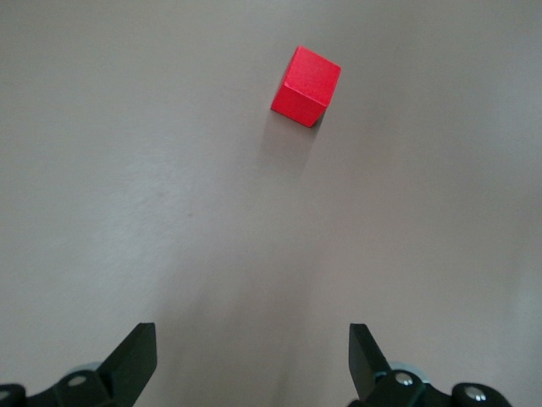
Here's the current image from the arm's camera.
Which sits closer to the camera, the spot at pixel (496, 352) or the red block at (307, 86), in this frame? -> The red block at (307, 86).
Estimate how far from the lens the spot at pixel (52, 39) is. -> ~297 millimeters.
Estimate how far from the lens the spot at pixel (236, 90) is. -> ~339 millimeters.
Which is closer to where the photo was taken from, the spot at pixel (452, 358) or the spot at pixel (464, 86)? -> The spot at pixel (452, 358).
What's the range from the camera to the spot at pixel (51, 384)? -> ~243 millimeters.
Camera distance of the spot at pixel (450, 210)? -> ~381 millimeters.
